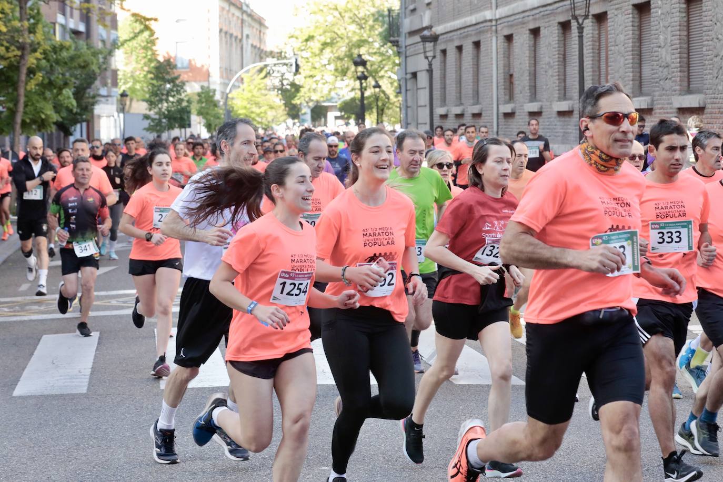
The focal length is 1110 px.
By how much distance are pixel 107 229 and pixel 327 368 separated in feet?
11.1

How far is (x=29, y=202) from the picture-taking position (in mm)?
16406

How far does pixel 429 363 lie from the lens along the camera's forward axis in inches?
374

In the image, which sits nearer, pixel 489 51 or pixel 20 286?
pixel 20 286

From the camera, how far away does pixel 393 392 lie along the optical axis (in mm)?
5555

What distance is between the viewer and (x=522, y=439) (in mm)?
4977

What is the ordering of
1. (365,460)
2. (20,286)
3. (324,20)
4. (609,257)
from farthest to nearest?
(324,20) → (20,286) → (365,460) → (609,257)

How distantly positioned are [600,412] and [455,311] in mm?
2003

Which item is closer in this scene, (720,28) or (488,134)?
(720,28)

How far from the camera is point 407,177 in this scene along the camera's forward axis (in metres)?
8.66

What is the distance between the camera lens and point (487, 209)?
667 cm

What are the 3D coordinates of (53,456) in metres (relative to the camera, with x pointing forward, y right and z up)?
(6.71, -1.87, -1.30)

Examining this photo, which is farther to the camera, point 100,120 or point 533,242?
point 100,120

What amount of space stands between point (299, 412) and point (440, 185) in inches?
156

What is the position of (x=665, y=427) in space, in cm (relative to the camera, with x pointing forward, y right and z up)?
(595, 163, -100)

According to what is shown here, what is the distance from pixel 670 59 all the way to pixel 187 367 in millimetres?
15065

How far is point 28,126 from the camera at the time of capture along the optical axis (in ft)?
91.9

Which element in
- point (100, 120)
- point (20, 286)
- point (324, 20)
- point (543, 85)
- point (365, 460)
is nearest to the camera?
point (365, 460)

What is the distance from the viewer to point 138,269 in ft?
30.7

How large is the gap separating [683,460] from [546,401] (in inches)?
81.8

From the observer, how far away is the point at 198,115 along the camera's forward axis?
68.6m

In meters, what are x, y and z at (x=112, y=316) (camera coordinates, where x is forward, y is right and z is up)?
(12.48, -2.80, -0.85)

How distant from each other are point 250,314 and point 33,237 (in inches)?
498
